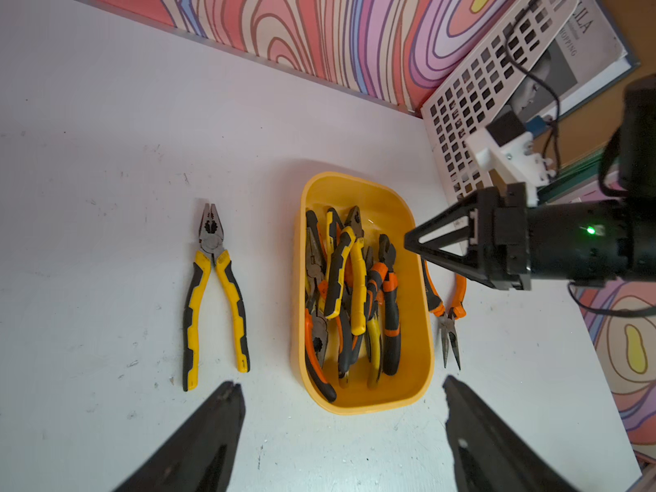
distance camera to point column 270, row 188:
36.6 cm
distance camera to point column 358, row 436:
31.5 cm
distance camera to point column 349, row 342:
29.5 cm
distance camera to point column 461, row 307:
41.6 cm
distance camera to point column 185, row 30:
40.2 cm
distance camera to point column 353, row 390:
29.9 cm
